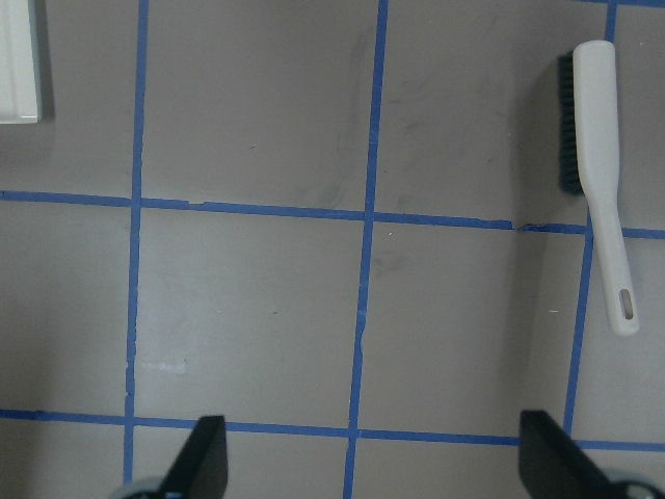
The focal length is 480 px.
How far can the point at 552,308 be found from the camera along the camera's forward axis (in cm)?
52.3

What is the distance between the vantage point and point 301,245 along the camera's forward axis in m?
0.512

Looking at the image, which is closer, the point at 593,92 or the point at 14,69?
the point at 593,92

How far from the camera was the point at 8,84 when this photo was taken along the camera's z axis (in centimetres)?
48.8

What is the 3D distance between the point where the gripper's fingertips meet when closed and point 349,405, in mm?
387

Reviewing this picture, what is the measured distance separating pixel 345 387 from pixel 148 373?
21.5 cm

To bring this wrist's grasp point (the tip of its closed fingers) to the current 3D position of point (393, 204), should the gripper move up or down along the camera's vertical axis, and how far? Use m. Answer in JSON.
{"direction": "up", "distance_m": 0.105}

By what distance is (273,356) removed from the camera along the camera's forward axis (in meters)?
0.523

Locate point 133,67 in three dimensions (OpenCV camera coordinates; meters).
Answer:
(-0.211, -0.184, 0.492)

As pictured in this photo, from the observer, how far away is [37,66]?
1.605 feet

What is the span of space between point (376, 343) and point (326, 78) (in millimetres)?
286

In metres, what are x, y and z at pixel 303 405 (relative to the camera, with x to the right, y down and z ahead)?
(-0.038, 0.176, 0.528)

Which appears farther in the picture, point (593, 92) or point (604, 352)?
point (604, 352)

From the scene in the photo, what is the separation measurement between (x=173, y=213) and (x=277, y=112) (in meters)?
0.153

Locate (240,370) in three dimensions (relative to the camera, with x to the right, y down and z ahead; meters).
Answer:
(-0.107, 0.136, 0.523)

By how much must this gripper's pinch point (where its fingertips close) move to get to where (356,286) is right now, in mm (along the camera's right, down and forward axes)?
(9, -17, 358)

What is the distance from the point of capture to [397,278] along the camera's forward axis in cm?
51.7

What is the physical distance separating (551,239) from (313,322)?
271 millimetres

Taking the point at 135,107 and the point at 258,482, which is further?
the point at 258,482

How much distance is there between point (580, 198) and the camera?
51.3 centimetres

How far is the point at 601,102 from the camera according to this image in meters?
0.450

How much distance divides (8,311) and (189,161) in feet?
0.833

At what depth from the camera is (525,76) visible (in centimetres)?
50.0

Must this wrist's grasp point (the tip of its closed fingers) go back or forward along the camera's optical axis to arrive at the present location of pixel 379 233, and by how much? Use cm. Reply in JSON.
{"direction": "forward", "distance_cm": 35.3}

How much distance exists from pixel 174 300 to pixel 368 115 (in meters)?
0.285
